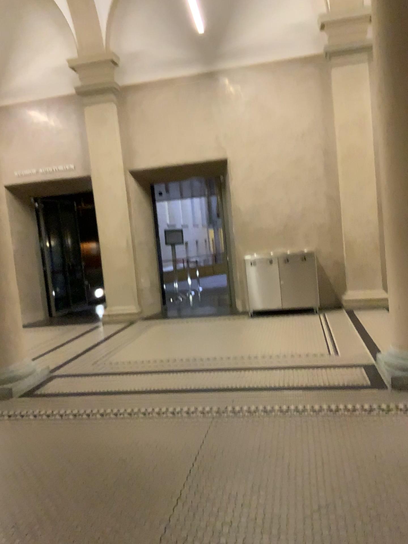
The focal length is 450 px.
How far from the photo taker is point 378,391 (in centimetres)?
384

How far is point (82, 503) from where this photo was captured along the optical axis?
2.55 meters

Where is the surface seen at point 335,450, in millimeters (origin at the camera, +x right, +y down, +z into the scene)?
(841, 1169, 2881)

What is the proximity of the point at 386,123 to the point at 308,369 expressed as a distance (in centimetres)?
240

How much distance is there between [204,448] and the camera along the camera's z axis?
3.09 metres

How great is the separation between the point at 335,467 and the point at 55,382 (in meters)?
3.10

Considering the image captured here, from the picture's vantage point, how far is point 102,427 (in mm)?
3611

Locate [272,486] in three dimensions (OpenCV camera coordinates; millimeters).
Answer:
(386, 1235, 2545)

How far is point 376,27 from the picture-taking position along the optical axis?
3908 mm

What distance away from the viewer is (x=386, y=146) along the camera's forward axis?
12.7 ft

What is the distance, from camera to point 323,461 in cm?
277

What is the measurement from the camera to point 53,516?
2.46 m

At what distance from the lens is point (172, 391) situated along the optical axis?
4316mm

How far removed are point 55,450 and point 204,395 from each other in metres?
1.38

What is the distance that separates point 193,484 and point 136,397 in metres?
1.67

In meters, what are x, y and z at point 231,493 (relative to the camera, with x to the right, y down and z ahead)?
(0.16, 1.26, 2.53)
